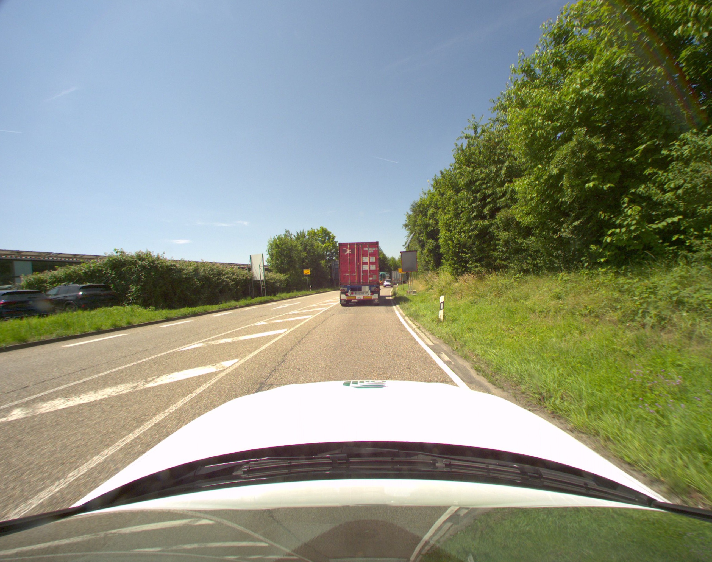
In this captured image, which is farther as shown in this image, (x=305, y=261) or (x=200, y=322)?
(x=305, y=261)

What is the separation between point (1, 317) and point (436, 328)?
14.2m

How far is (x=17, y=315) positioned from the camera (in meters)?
9.92

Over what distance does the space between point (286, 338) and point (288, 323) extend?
2732mm

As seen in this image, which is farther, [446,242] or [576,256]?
[446,242]

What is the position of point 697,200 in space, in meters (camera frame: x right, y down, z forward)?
(6.13, -1.42, 4.85)

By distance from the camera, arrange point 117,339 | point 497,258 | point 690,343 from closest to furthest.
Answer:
point 690,343 < point 117,339 < point 497,258

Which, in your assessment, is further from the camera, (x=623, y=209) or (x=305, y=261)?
(x=305, y=261)

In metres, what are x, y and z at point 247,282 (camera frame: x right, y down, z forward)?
(-9.96, 0.29, 23.47)

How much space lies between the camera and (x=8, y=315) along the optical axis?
9914mm

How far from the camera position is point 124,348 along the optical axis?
6.42 meters

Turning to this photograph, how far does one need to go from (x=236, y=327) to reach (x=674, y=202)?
36.6ft

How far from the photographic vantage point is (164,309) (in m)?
13.7

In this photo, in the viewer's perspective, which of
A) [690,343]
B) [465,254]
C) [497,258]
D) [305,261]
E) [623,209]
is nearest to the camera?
[690,343]

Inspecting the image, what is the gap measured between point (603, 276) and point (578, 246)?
1.65 meters

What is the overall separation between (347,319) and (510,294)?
5954mm

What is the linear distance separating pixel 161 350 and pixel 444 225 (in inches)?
592

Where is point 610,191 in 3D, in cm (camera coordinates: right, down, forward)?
(642, -224, 685)

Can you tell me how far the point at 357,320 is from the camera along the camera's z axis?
1009 cm

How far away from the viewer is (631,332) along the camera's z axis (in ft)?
14.7

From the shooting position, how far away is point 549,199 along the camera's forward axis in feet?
25.7

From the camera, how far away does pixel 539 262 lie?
9.77 m

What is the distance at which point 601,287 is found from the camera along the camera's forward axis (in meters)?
5.61
